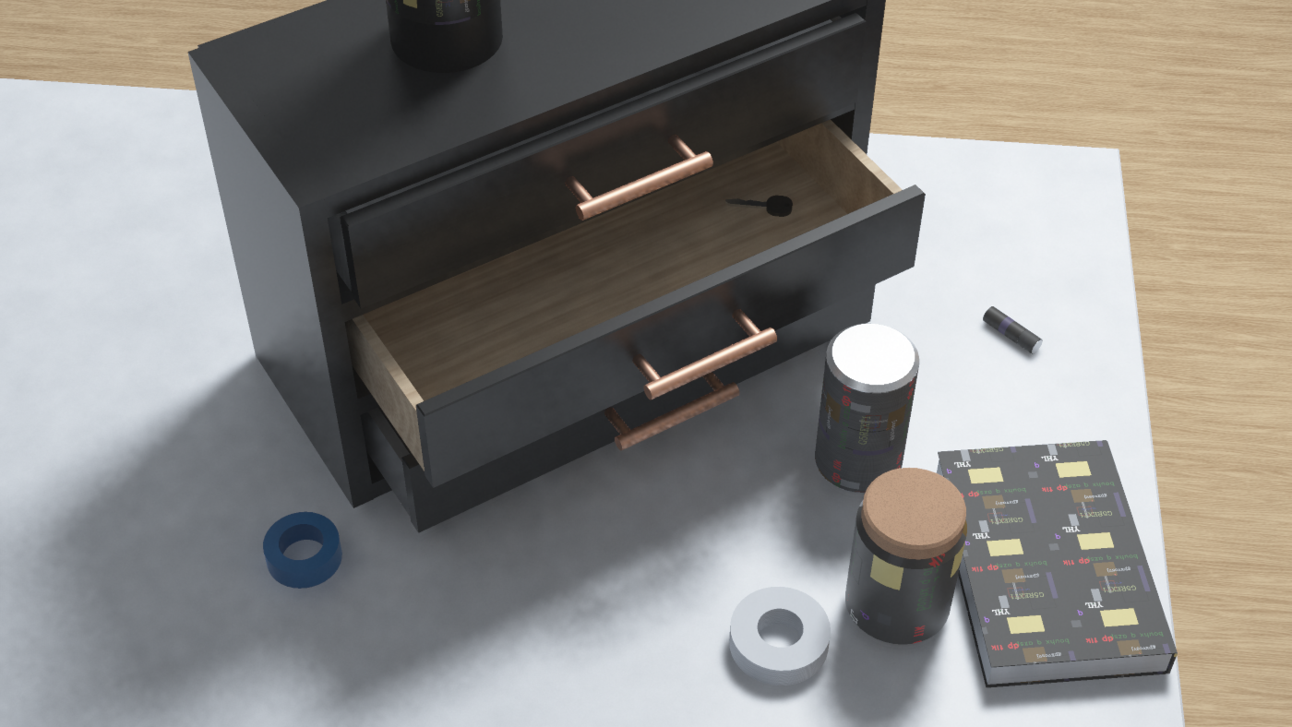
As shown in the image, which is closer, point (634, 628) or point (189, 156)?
point (634, 628)

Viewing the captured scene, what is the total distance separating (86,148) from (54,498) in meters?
0.392

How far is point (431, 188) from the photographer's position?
47.47 inches

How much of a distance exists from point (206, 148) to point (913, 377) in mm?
693

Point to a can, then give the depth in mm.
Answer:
[865, 405], 1325 mm

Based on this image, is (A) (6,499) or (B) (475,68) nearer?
(B) (475,68)

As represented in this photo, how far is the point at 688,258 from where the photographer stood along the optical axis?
4.606ft

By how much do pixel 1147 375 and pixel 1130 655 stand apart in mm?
1400

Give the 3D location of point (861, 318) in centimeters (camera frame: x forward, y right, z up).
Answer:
(148.5, 17.0, 3.5)

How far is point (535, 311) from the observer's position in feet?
4.485

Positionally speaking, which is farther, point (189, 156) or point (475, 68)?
point (189, 156)

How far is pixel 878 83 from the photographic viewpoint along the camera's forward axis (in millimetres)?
3034

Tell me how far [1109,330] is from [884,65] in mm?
1617

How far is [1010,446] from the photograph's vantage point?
4.592 ft

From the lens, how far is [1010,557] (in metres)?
1.332

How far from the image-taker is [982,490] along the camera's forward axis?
1.372 meters

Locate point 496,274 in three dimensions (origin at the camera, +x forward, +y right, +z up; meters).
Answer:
(1.392, -0.110, 0.066)

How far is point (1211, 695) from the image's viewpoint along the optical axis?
2273 mm
